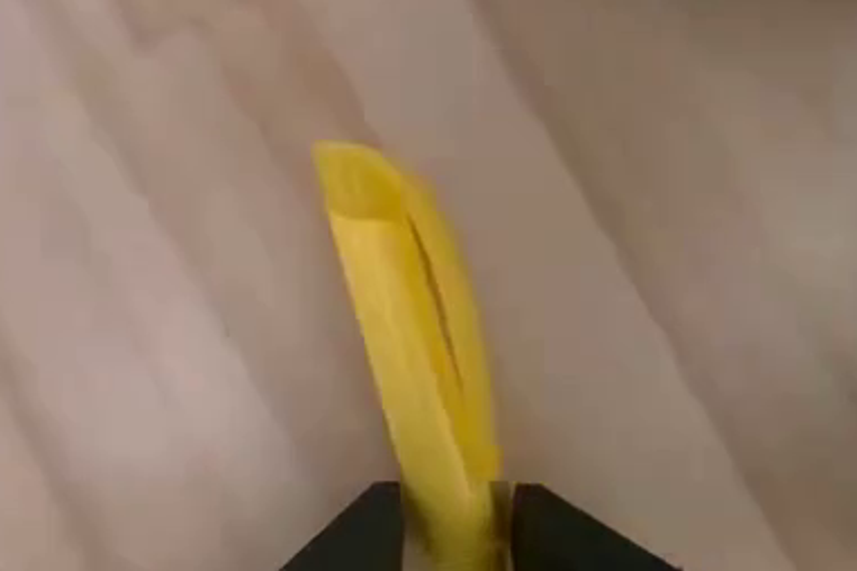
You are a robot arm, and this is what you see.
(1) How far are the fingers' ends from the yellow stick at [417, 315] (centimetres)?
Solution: 3
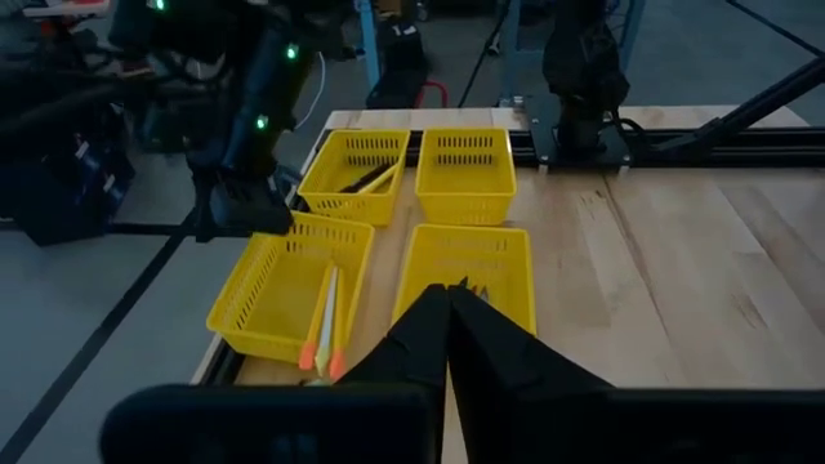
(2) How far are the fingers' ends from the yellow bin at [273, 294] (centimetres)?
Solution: 36
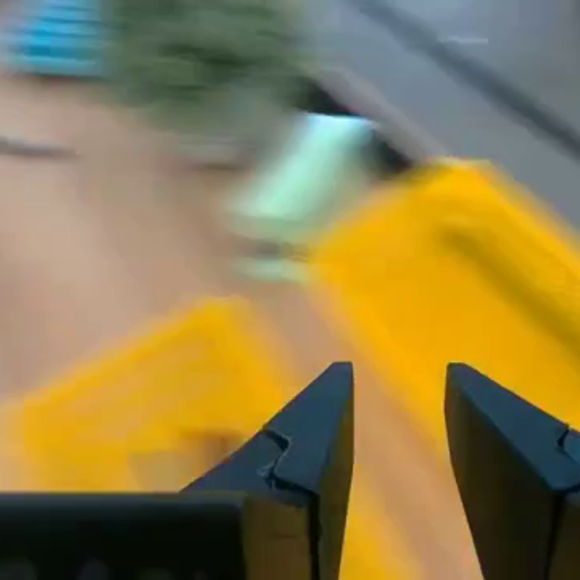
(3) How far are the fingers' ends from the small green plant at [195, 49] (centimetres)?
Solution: 25
